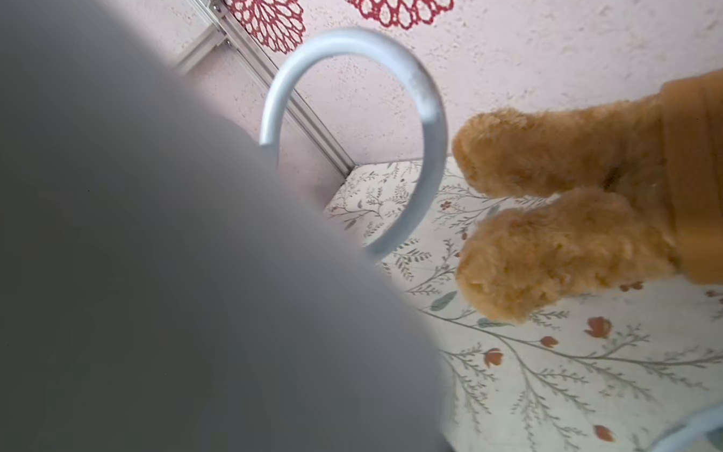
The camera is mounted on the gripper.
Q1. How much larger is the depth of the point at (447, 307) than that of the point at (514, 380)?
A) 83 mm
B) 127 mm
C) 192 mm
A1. A) 83 mm

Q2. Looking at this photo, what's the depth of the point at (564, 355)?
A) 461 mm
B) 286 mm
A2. B) 286 mm

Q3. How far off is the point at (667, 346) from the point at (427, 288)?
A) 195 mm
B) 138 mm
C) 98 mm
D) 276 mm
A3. A) 195 mm

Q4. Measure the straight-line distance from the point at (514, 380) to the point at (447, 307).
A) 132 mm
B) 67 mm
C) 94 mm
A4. C) 94 mm

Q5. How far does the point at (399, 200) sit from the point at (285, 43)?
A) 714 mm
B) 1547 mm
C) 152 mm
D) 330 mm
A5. D) 330 mm

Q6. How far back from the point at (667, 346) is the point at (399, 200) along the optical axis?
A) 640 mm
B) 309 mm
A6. B) 309 mm

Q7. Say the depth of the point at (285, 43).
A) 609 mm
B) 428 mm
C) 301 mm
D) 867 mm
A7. A) 609 mm

